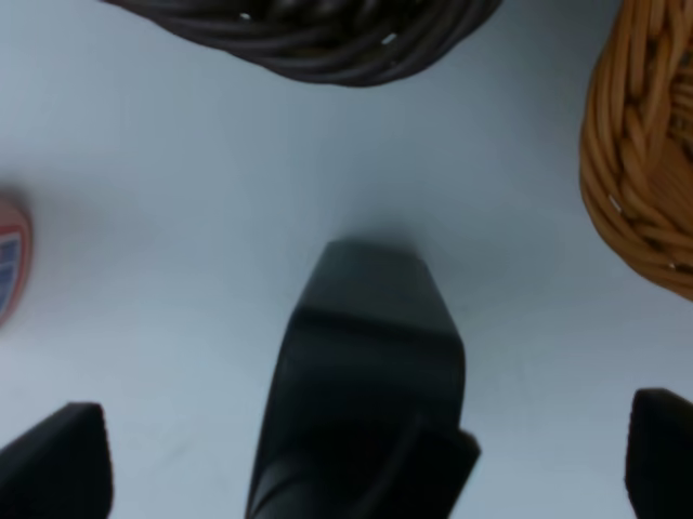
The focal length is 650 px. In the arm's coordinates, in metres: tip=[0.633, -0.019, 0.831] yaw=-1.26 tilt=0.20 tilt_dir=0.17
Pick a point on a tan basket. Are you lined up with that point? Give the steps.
Tan basket: pixel (636, 146)
Going straight down, the gripper lands at: (366, 412)
Gap right in the picture ≈ 0.065 m
Gap up in the picture ≈ 0.049 m
Picture right, in the arm's axes = (cos(yaw), sin(yaw)) = (cos(-1.26), sin(-1.26)) = (0.306, -0.952)
Picture up, in the arm's axes = (-sin(yaw), cos(yaw)) = (0.952, 0.306)
Move = gap right × picture right + gap up × picture up = 0.065 × (0.306, -0.952) + 0.049 × (0.952, 0.306) = (0.067, -0.047) m
Target = tip + move = (0.633, -0.019) + (0.067, -0.047) = (0.700, -0.066) m
Distance to move = √(0.067² + (-0.047)²) = 0.082 m
Lined up (within 0.02 m)? 0.082 ≥ 0.02, so no
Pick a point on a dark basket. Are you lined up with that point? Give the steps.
Dark basket: pixel (340, 42)
Going straight down, the gripper lands at: (366, 412)
Gap right in the picture ≈ -0.004 m
Gap up in the picture ≈ 0.073 m
Picture right, in the arm's axes = (cos(yaw), sin(yaw)) = (cos(-1.26), sin(-1.26)) = (0.306, -0.952)
Picture up, in the arm's axes = (-sin(yaw), cos(yaw)) = (0.952, 0.306)
Move = gap right × picture right + gap up × picture up = -0.004 × (0.306, -0.952) + 0.073 × (0.952, 0.306) = (0.068, 0.026) m
Target = tip + move = (0.633, -0.019) + (0.068, 0.026) = (0.701, 0.007) m
Distance to move = √(0.068² + 0.026²) = 0.073 m
Lined up (within 0.02 m)? 0.073 ≥ 0.02, so no
